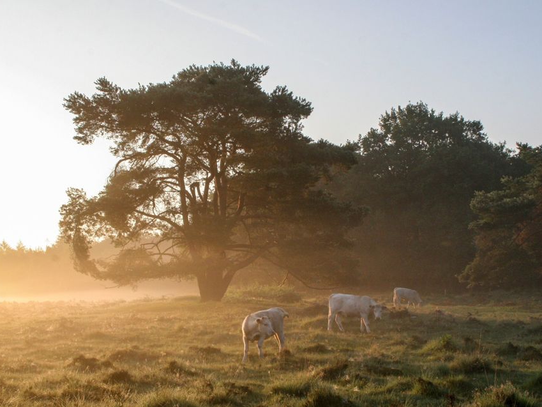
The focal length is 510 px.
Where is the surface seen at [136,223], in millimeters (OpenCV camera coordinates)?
(-7692, 1170, 28886)

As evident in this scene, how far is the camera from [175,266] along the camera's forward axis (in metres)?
27.1

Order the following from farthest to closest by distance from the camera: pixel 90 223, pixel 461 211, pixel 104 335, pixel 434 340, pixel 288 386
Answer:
1. pixel 461 211
2. pixel 90 223
3. pixel 104 335
4. pixel 434 340
5. pixel 288 386

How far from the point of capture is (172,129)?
27.8 metres

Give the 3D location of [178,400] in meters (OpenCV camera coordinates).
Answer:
(-1.40, 2.96, 7.61)

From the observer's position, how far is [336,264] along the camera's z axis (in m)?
29.1

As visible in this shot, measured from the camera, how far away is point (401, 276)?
4620 cm

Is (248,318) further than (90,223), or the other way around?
(90,223)

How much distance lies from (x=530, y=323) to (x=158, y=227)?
19.5 metres

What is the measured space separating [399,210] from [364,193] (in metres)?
3.86

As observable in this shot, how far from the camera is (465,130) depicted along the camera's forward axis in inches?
2196

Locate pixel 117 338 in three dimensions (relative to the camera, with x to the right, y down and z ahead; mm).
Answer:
(-5565, 4894, 18193)

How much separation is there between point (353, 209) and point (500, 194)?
409 inches

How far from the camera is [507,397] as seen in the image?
7.59 meters

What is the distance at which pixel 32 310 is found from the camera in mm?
31292

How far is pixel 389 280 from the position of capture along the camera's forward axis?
154ft

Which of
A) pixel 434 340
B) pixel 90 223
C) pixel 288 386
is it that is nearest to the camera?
pixel 288 386

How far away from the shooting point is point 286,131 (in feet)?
91.5

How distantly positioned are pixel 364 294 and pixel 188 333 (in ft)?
74.3

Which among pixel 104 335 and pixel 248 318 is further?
pixel 104 335

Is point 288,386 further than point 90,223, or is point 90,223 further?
point 90,223

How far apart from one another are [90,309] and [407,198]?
96.0ft

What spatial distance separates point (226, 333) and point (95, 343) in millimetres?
4606
